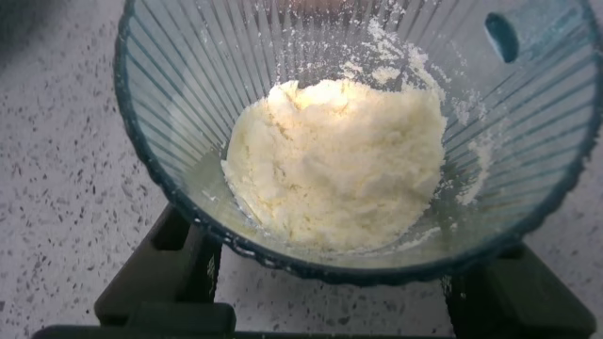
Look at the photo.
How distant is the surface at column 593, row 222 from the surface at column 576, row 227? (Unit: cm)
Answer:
Around 0.9 cm.
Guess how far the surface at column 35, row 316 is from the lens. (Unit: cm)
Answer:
That's 14.3 cm.
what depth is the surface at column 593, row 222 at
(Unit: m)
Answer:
About 0.153 m.
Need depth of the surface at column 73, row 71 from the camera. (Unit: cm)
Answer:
I'd say 18.4 cm.
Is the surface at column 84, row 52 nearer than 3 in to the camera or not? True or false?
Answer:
false
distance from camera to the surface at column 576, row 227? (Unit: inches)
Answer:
6.0 in, roughly.
